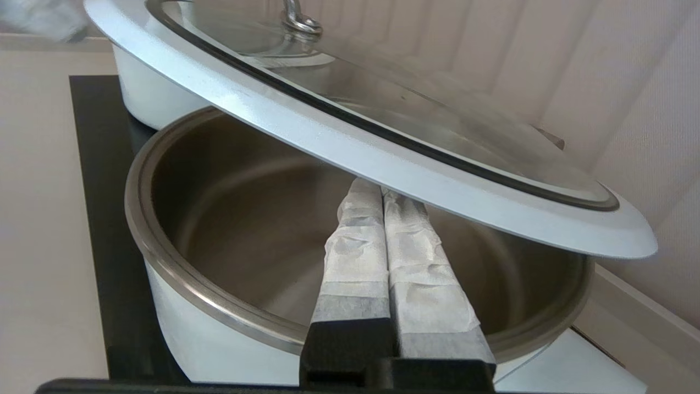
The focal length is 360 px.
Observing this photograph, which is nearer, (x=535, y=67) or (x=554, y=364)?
(x=554, y=364)

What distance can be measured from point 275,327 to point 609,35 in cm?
39.2

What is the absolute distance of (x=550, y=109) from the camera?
1.264 feet

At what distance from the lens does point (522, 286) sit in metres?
0.242

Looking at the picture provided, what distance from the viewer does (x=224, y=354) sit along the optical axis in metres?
0.172

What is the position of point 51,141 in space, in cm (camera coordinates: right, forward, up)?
(-36.5, 43.1, 6.8)

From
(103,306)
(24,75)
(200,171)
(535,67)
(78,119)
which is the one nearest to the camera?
(103,306)

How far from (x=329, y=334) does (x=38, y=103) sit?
0.642 meters

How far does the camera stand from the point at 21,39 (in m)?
0.661

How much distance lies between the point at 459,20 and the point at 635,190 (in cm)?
29.6

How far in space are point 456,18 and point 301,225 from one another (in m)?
0.347

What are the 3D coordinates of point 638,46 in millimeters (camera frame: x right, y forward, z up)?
(259, 315, 135)

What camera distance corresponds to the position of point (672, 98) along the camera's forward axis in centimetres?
29.9

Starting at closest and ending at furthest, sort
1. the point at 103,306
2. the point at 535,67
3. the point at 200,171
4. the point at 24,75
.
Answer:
the point at 103,306 → the point at 200,171 → the point at 535,67 → the point at 24,75

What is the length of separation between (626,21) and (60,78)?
778 mm

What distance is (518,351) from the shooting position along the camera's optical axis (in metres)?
0.159

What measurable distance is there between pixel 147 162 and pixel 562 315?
266 millimetres

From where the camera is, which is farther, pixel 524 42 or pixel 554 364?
pixel 524 42

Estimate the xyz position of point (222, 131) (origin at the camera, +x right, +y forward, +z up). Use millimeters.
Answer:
(-116, 324, 60)

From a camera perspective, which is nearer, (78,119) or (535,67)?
(535,67)

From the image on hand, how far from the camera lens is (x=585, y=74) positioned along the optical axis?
35.2 cm

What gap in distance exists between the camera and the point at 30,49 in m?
0.679

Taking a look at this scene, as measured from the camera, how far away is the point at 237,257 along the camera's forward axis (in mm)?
315
